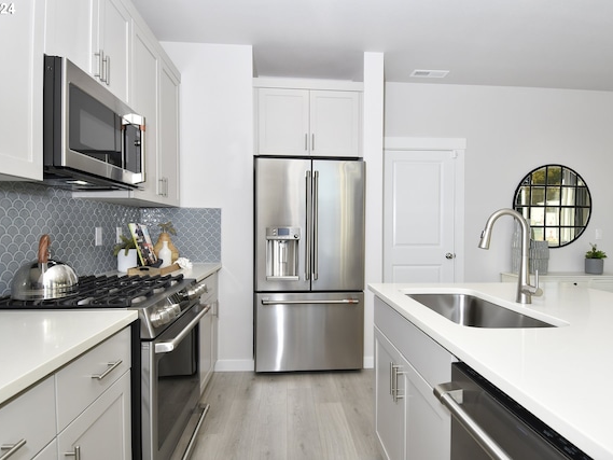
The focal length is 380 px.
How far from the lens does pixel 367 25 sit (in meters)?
2.85

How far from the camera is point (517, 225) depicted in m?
4.00

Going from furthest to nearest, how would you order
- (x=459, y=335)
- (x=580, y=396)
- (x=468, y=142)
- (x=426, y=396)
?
(x=468, y=142) > (x=426, y=396) > (x=459, y=335) > (x=580, y=396)

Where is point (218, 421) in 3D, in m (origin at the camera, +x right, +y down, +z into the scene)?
(-0.55, 1.20, 2.38)

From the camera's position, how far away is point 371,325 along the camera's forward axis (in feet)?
10.9

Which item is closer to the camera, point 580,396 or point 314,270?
point 580,396

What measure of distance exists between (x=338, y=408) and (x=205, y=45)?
9.96ft

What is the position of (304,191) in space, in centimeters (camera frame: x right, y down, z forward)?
(-2, -31, 305)

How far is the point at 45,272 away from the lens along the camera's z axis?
61.4 inches

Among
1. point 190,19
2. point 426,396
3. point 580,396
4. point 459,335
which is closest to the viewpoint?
point 580,396

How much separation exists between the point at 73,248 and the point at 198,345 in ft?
2.94

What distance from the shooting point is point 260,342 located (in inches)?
120

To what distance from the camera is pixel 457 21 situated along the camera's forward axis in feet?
9.08

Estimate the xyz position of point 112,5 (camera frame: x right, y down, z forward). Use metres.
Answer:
(-0.99, -1.15, 1.96)

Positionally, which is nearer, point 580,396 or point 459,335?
point 580,396

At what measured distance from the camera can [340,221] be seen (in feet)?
10.1

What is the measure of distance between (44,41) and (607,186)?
5.10 metres

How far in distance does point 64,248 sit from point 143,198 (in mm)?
521

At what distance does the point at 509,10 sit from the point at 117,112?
261cm

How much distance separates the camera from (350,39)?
307 centimetres

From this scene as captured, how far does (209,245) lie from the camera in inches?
128

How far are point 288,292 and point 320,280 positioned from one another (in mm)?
277

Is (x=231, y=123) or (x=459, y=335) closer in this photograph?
(x=459, y=335)
